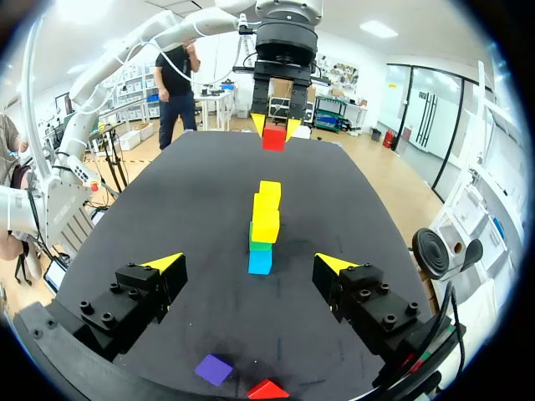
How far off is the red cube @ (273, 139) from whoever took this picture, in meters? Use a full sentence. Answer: The range from the camera to the red cube @ (273, 139) is 0.243 m.
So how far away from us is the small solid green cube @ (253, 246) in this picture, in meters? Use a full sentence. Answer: From the viewpoint of this photo, the small solid green cube @ (253, 246) is 0.234 m away.
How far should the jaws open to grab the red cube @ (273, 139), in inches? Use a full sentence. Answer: The estimated width of the red cube @ (273, 139) is 1.2 in.
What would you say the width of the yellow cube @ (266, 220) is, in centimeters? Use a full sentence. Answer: The breadth of the yellow cube @ (266, 220) is about 3.2 cm.
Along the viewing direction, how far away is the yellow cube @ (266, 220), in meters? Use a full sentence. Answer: The yellow cube @ (266, 220) lies at roughly 0.204 m from the camera.
